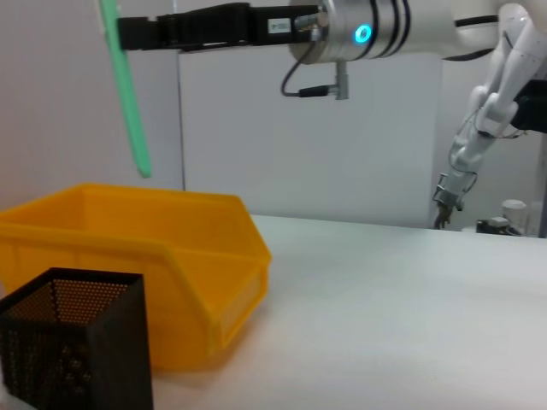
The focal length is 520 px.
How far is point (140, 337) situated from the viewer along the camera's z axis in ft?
1.169

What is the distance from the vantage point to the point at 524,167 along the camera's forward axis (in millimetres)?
2328

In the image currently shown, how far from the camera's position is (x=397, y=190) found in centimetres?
79.8

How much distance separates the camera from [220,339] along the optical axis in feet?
1.353

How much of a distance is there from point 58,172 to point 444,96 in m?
2.060

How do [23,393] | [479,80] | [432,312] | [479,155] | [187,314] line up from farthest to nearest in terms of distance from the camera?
[479,80] → [479,155] → [432,312] → [187,314] → [23,393]

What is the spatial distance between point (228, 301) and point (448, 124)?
2.149 m

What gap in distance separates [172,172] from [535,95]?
1484 millimetres

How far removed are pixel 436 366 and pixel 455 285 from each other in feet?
0.567

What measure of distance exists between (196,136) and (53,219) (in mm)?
374

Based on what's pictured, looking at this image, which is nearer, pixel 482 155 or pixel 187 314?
pixel 187 314

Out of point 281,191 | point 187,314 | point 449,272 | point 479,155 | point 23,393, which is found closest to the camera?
point 23,393

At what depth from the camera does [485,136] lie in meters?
1.798

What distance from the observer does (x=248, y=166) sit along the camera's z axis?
33.41 inches

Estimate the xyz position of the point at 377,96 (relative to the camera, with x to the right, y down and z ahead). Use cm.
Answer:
(16.1, -16.3, 76.6)

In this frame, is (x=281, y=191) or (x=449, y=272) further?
(x=281, y=191)

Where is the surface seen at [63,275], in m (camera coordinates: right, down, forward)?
(-0.145, 0.049, 0.372)

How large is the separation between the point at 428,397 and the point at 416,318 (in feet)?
0.418

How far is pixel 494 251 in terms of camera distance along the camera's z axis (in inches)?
27.36

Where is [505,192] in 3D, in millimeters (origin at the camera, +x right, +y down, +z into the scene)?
(1075, -66, 2376)

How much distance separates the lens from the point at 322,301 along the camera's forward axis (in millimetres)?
560

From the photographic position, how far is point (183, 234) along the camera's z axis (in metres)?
0.530

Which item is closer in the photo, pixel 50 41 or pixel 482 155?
pixel 50 41
